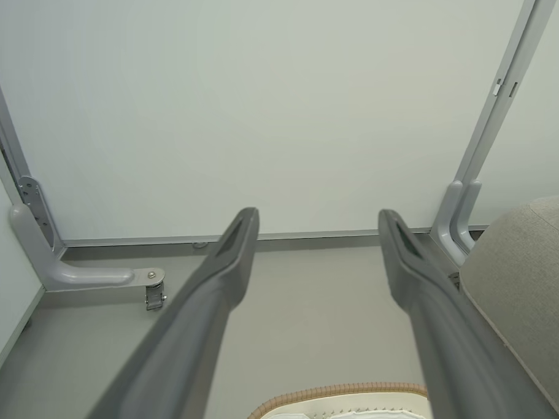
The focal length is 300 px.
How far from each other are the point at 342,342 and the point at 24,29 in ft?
2.579

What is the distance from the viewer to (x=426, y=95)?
62.1cm

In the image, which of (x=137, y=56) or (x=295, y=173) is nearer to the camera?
(x=137, y=56)

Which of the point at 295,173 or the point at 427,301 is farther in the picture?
the point at 295,173

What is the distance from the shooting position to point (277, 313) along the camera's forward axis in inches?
26.46

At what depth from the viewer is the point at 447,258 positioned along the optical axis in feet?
2.596

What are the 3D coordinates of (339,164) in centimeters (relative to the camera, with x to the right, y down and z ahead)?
(14.2, -10.7, 68.9)

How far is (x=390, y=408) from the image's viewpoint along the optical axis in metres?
0.418

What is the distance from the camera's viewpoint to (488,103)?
65.3 cm

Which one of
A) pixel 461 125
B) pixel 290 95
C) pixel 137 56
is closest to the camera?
pixel 137 56

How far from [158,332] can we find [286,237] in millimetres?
727

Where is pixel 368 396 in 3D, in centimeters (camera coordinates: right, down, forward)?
(12.3, 25.9, 40.4)

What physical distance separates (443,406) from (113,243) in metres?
0.790

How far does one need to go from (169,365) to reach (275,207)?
671 mm

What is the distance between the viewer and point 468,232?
83.7 cm

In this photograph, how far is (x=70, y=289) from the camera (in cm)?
60.3

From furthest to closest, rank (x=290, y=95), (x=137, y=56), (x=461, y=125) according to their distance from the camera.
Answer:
(x=461, y=125) > (x=290, y=95) > (x=137, y=56)

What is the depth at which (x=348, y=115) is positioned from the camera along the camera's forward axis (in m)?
0.624

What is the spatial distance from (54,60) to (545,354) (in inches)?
36.45

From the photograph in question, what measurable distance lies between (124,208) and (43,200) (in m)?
0.149

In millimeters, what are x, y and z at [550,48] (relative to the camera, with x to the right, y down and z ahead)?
(619, -369, 594)

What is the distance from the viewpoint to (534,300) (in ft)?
1.458

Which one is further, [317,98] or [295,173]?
[295,173]
